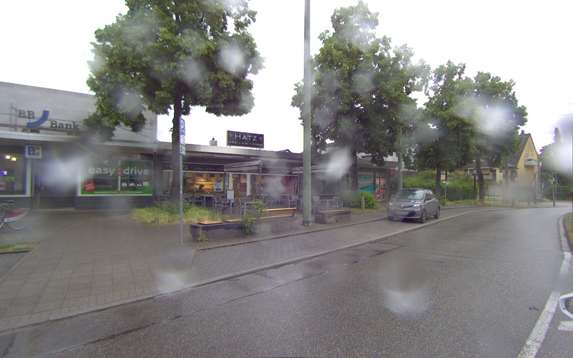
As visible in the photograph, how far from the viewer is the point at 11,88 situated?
14757mm

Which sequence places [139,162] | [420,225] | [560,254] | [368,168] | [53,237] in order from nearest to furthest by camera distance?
[560,254] < [53,237] < [420,225] < [139,162] < [368,168]

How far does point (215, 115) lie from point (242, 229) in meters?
9.25

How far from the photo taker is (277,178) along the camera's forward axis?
27198 millimetres

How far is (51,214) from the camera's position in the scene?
44.2ft

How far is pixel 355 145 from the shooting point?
760 inches

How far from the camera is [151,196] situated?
50.4ft

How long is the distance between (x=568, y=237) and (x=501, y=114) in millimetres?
24569

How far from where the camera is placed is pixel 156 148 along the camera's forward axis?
17789 mm

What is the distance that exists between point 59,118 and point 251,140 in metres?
10.9

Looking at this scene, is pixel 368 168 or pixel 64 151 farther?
pixel 368 168

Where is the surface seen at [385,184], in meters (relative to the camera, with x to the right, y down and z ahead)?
(9.88, 0.30, 30.09)

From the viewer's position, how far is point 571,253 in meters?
7.27

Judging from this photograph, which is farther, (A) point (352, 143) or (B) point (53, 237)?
(A) point (352, 143)

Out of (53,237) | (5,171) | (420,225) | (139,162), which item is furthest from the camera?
(139,162)

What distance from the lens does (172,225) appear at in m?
10.5

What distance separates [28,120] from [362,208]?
58.1ft

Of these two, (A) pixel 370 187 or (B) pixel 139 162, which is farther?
(A) pixel 370 187

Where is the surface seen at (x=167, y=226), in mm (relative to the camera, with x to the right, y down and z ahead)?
(-4272, 1534, 10356)

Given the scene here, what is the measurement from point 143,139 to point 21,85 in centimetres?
608

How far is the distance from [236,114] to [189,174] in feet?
44.9

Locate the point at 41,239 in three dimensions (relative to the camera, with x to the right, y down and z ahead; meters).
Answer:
(-6.54, 1.49, 7.78)

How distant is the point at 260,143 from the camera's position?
835 inches
